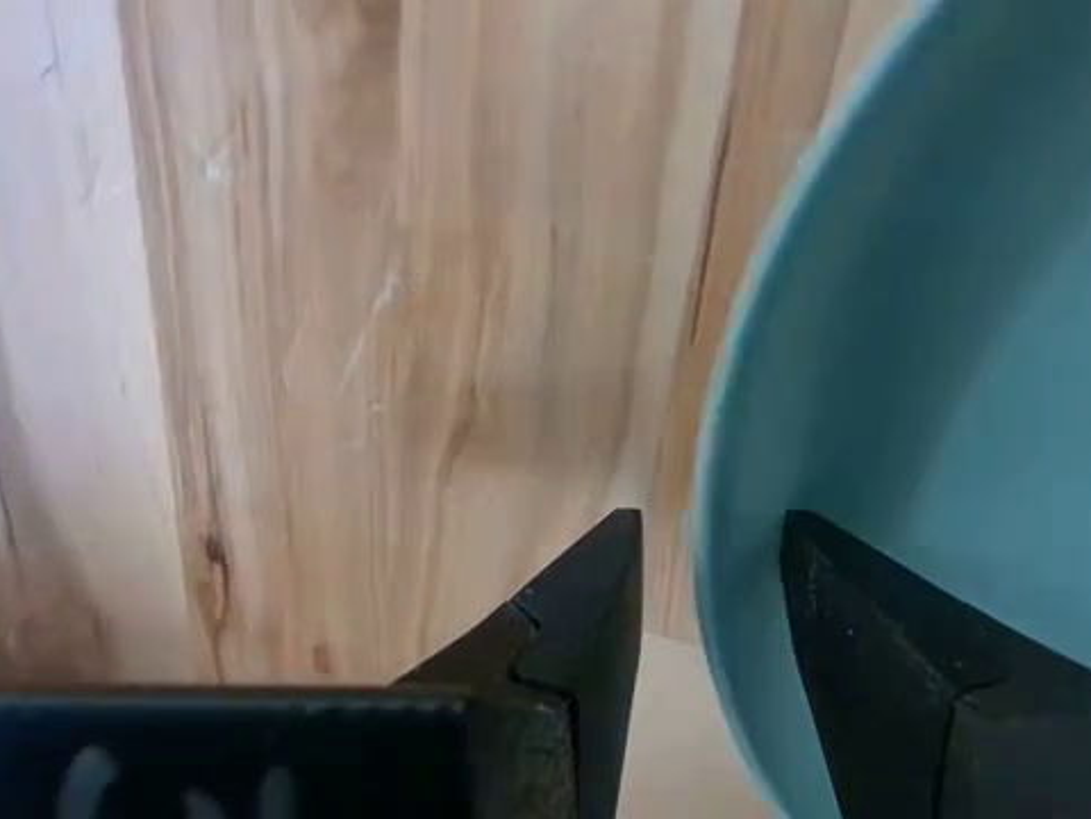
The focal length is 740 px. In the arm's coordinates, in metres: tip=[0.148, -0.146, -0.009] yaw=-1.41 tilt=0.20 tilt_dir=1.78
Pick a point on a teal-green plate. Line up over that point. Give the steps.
Teal-green plate: at (1064, 342)
Spot straight below the gripper: (724, 544)
Gap right in the image ≈ 0.043 m
Gap up in the image ≈ 0.032 m
Image right, in the arm's axes = (cos(yaw), sin(yaw)) = (cos(-1.41), sin(-1.41)) = (0.160, -0.987)
Image up, in the arm's axes = (-sin(yaw), cos(yaw)) = (0.987, 0.160)
Move = gap right × image right + gap up × image up = 0.043 × (0.160, -0.987) + 0.032 × (0.987, 0.160) = (0.038, -0.037) m
Target = tip + move = (0.148, -0.146) + (0.038, -0.037) = (0.186, -0.183) m
Length of the move = √(0.038² + (-0.037)²) = 0.053 m
Lined up before the move (within 0.02 m)? 0.053 ≥ 0.02, so no
